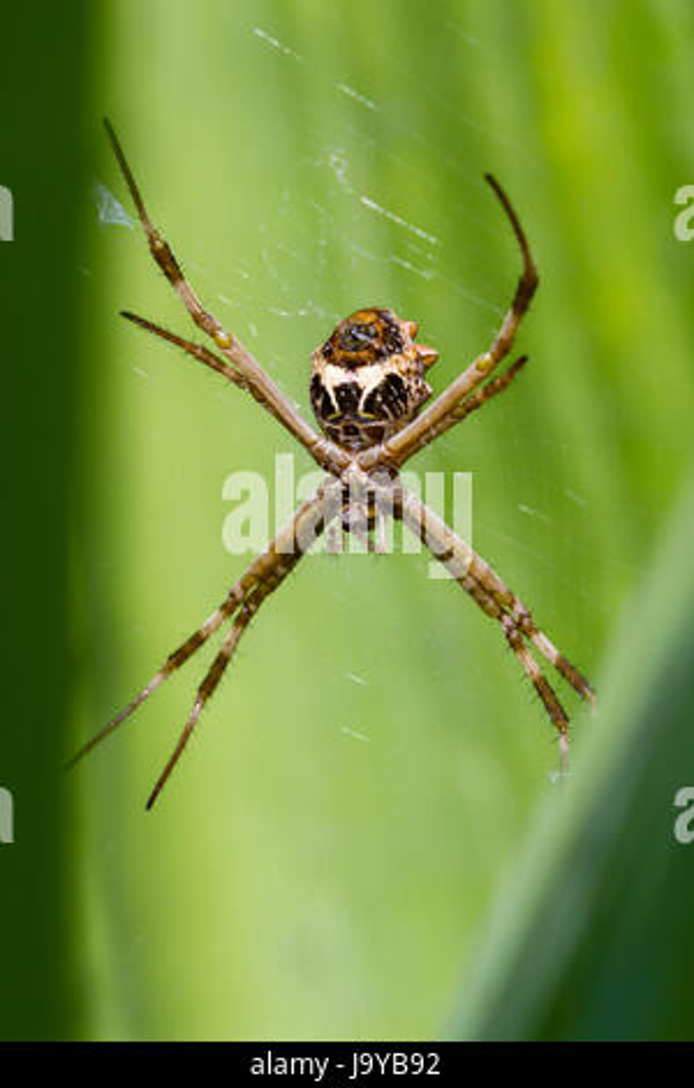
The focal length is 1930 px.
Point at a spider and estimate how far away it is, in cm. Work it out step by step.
Location: (357, 464)
Edge pixels: (107, 121), (565, 760)
Span in the image = sqrt((565 - 107)^2 + (760 - 121)^2) = 786 px
True span: about 5.1 cm
Distance from the camera = focal length * true span / span in the image = 1930 * 5.1 / 786 = 12.5 cm
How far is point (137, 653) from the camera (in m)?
0.133
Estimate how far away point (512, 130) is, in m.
0.124
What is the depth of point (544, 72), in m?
0.123
